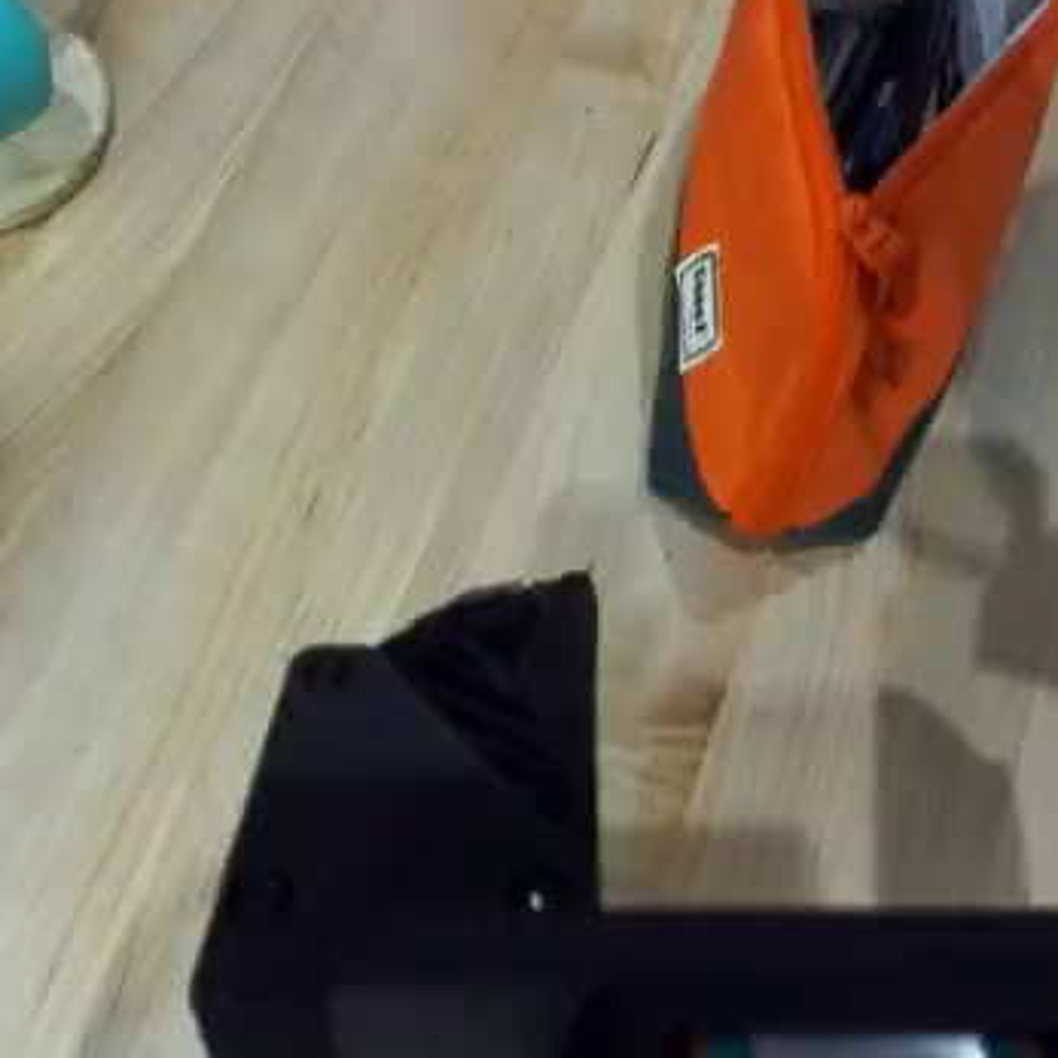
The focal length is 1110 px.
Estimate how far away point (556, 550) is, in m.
0.359
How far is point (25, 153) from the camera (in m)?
0.394
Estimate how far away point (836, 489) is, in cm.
32.5
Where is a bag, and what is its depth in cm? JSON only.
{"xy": [830, 285], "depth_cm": 28.8}
